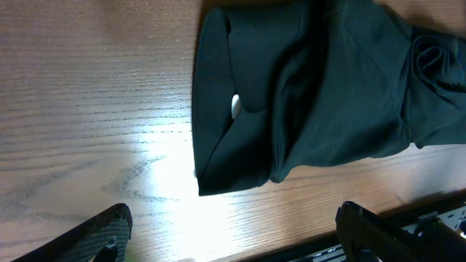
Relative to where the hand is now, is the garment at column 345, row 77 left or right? right
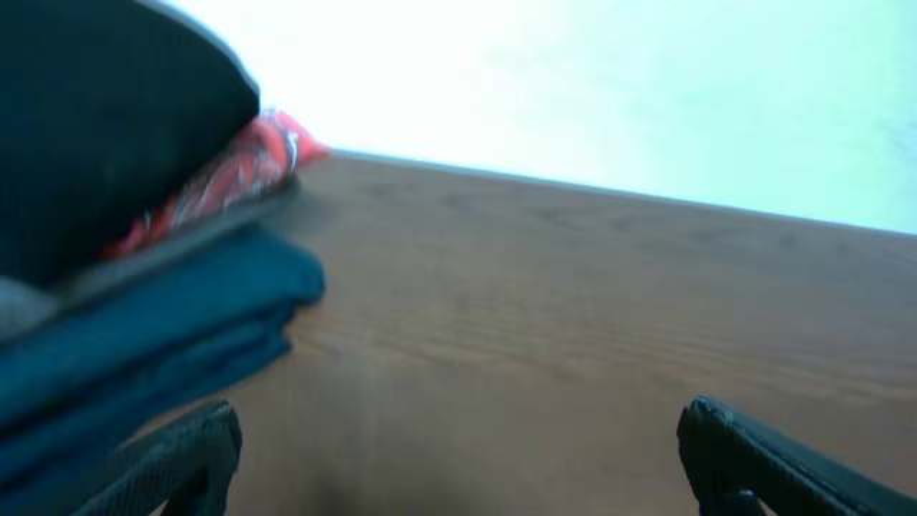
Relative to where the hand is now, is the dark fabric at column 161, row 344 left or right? left
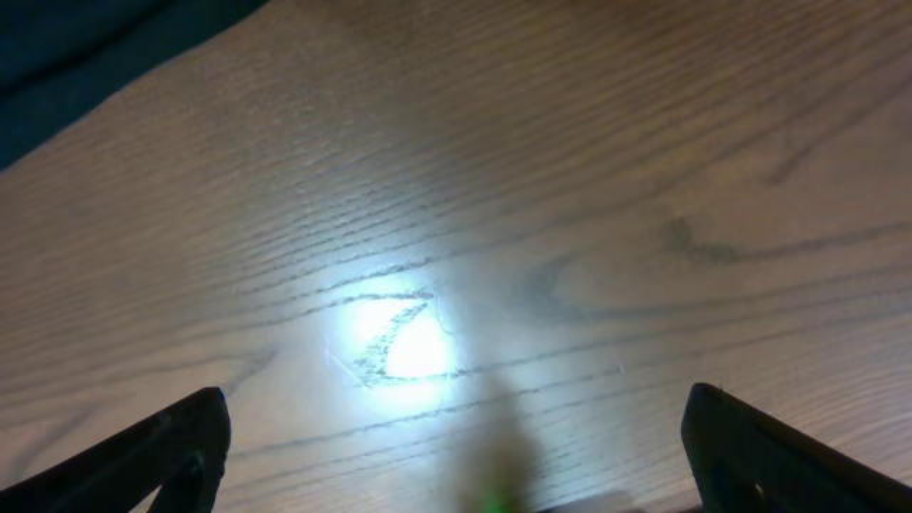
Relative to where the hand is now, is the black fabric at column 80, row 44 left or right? left
